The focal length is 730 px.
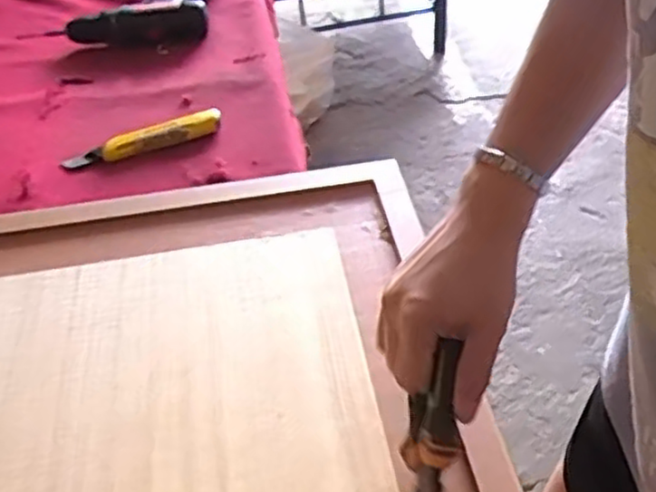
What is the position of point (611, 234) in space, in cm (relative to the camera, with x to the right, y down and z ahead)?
(70.1, -2.9, 172.8)

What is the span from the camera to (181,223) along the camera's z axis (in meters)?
0.688

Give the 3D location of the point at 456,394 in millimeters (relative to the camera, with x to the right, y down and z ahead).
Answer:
(82, 94, 454)

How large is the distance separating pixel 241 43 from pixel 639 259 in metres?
0.755

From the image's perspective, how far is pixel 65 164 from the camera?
0.794 metres

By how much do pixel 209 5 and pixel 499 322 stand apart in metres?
0.755

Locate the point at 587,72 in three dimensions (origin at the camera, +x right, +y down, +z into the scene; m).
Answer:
(0.163, -0.109, 0.439)

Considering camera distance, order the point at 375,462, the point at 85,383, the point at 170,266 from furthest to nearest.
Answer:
the point at 170,266, the point at 85,383, the point at 375,462

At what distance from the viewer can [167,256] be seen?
661mm

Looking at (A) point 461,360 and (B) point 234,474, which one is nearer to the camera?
(A) point 461,360

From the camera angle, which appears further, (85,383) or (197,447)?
(85,383)

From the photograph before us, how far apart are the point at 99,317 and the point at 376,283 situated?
0.754 feet

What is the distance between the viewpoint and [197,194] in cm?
71.5

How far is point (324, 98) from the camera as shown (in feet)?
7.296

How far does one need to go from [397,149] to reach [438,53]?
0.557 meters

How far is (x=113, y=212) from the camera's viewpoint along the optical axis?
0.704 metres

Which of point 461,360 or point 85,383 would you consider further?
point 85,383

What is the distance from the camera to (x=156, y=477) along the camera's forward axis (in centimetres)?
50.7

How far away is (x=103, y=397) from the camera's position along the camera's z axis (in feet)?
1.853

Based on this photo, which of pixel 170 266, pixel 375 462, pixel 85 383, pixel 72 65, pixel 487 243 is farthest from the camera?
pixel 72 65

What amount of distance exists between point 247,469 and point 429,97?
1.916m

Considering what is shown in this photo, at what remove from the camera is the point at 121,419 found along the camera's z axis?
21.62 inches

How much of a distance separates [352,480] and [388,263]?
0.684ft
